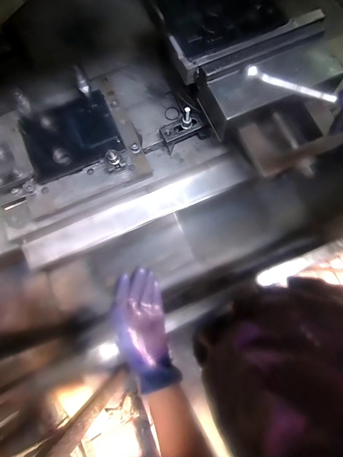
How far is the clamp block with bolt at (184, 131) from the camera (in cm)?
74.8
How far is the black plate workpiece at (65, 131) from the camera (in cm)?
76.4
